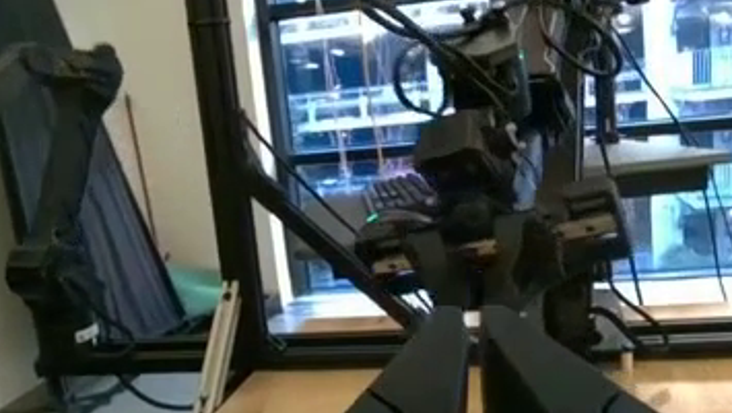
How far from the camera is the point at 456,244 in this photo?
1.419 ft

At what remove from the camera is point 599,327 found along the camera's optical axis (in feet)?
2.30

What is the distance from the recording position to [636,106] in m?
3.41

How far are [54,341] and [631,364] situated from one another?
67.3cm

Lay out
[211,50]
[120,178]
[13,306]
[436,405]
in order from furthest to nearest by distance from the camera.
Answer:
1. [120,178]
2. [13,306]
3. [211,50]
4. [436,405]

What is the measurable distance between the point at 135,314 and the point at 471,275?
10.078 feet

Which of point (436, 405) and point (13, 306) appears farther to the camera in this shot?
point (13, 306)

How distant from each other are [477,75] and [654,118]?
3302 millimetres

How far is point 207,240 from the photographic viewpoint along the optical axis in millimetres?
3549

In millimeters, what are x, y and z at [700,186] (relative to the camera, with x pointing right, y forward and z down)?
(591, 1136, -35)

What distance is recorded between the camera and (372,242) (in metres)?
0.47

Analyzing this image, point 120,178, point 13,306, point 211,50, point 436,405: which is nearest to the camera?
point 436,405

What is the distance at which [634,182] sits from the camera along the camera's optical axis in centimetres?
114.0

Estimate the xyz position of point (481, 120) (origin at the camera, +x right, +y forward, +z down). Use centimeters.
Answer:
(7.4, 41.9, -5.4)

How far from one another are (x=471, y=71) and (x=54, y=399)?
2986 millimetres

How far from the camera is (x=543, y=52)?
602mm

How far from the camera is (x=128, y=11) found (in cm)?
348.8

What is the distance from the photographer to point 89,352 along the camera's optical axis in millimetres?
839

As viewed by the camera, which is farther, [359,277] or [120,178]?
[120,178]

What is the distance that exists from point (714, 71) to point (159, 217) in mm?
3025

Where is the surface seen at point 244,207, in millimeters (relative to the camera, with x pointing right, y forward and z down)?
(-131, 748, 1)

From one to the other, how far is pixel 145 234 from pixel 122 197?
0.24m

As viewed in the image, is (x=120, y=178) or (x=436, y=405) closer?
(x=436, y=405)
